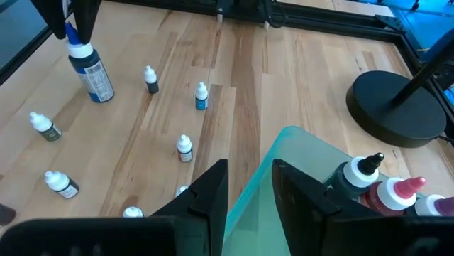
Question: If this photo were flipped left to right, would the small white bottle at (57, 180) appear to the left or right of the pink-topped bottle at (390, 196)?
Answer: Right

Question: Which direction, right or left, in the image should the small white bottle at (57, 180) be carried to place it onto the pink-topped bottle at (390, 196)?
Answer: Right

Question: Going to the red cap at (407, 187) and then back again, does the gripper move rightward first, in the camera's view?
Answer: Yes

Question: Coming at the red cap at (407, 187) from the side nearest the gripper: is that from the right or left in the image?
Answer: Left

